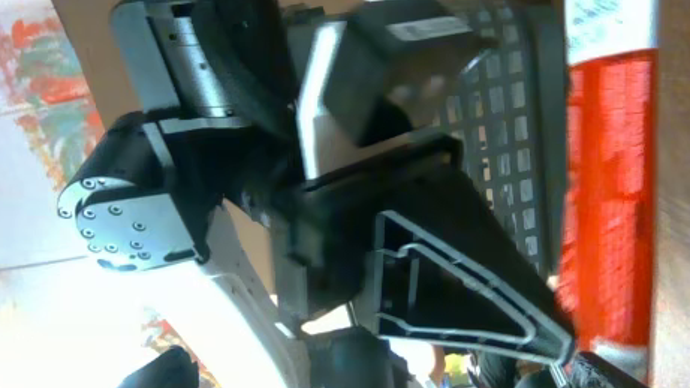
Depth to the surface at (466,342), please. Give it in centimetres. 17.1 centimetres
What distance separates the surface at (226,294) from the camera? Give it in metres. 0.292 metres
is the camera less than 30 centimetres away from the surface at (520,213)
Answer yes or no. no
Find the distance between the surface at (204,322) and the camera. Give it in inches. 12.0 inches
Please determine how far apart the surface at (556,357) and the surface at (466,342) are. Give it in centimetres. 3.1 centimetres
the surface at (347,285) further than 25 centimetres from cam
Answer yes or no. no
